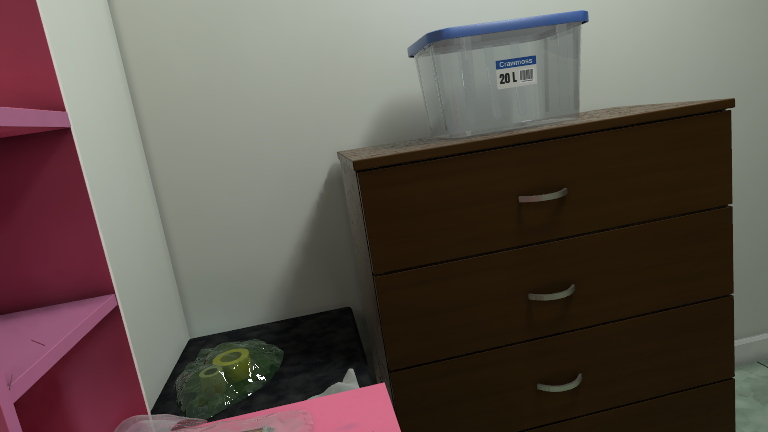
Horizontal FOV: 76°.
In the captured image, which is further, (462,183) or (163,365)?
(163,365)

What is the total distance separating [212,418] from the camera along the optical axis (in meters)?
1.000

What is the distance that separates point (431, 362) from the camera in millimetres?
1137

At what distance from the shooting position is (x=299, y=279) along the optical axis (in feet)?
5.012

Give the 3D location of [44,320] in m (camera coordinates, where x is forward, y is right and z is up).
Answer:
(0.516, -0.354, -0.109)

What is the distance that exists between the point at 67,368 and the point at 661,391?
129.3cm

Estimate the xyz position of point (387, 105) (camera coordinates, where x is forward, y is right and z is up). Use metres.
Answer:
(1.482, 0.010, 0.332)

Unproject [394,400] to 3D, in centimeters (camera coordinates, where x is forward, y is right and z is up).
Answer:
(113.2, 2.4, -42.3)

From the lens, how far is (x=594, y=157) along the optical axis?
3.647 feet

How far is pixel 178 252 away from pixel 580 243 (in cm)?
110.5

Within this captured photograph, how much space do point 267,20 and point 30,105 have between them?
960 mm

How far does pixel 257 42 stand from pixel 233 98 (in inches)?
6.73

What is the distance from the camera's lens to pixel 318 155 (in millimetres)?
1474

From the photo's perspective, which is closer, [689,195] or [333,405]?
[333,405]

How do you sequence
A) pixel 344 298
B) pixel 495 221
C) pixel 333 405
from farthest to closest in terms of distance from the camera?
pixel 344 298 > pixel 495 221 > pixel 333 405

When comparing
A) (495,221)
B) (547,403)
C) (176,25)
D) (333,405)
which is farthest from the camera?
(176,25)

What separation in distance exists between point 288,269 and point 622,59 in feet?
4.099

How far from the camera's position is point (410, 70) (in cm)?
147.6

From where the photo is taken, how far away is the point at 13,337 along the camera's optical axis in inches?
18.79

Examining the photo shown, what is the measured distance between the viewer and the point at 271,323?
145.6cm

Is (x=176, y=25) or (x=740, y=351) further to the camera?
(x=740, y=351)

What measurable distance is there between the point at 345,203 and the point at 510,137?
0.606 meters

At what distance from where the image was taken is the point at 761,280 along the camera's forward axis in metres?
1.814
